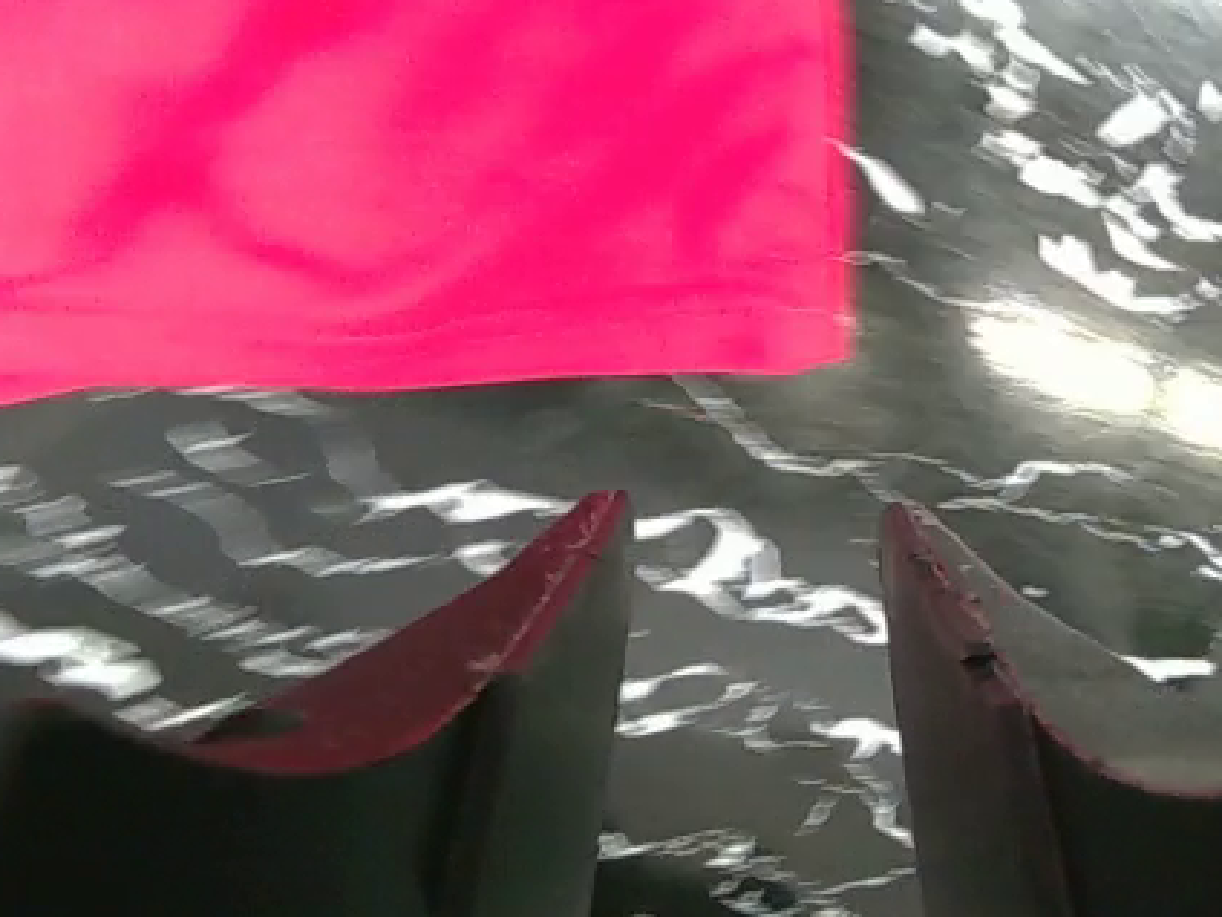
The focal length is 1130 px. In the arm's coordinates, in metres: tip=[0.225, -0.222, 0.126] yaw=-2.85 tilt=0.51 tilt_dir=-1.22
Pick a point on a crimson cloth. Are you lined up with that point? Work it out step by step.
Crimson cloth: at (413, 64)
Going straight down, the gripper lands at: (775, 291)
Error right in the picture ≈ -0.080 m
Error up in the picture ≈ 0.050 m
Picture right, in the arm's axes = (cos(yaw), sin(yaw)) = (cos(-2.85), sin(-2.85)) = (-0.958, -0.287)
Picture up, in the arm's axes = (-sin(yaw), cos(yaw)) = (0.287, -0.958)
Move = error right × picture right + error up × picture up = -0.080 × (-0.958, -0.287) + 0.050 × (0.287, -0.958) = (0.091, -0.025) m
New position = tip + move = (0.225, -0.222) + (0.091, -0.025) = (0.316, -0.247) m
Length of the move = √(0.091² + (-0.025)²) = 0.094 m
Lined up (within 0.02 m)? 0.094 ≥ 0.02, so no
